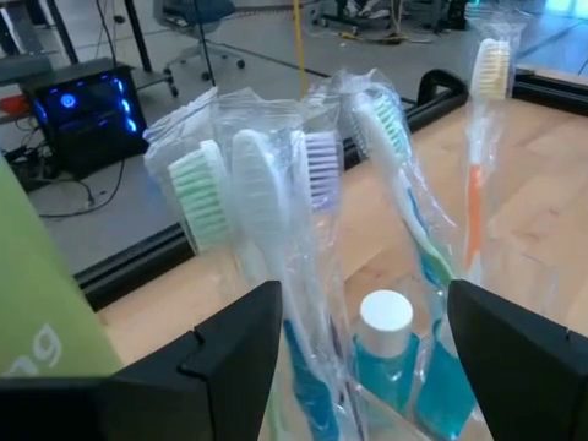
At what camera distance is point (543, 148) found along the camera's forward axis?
0.46 m

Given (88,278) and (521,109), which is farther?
(521,109)

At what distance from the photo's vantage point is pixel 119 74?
2123 mm

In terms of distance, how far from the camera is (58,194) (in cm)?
203.0

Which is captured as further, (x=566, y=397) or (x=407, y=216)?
(x=407, y=216)

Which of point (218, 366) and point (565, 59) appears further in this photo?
point (565, 59)

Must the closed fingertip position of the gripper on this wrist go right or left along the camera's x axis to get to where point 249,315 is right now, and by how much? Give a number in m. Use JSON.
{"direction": "left", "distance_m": 0.028}

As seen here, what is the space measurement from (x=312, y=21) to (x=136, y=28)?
235.5 cm

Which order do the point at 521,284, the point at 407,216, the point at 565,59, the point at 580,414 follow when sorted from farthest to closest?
the point at 565,59 > the point at 521,284 > the point at 407,216 > the point at 580,414

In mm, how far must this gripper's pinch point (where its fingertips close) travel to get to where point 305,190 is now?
36

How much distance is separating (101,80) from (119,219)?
770 millimetres

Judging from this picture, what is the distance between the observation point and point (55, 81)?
1970 mm

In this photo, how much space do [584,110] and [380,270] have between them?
0.44 m

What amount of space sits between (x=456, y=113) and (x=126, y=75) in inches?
80.01

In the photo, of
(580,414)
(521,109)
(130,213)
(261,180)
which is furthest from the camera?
(130,213)

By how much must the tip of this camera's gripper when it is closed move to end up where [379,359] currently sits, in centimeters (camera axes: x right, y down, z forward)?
(1.7, 3.9, 5.6)

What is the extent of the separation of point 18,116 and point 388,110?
2555mm

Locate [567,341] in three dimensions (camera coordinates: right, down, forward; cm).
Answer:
(4.8, 2.1, 6.6)

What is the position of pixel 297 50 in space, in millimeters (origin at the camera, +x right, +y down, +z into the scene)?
(36, -1593, 3746)

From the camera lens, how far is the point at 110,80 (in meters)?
2.11

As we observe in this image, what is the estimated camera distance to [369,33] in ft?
13.62

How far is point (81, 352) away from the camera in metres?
0.13

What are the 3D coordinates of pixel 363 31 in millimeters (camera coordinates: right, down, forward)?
(749, -2035, 4225)

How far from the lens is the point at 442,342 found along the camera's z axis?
168 mm

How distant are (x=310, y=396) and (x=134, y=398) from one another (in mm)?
105

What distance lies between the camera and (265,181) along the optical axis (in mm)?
114

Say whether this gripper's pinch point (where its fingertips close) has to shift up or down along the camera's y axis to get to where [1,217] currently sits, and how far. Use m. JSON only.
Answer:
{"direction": "up", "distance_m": 0.021}
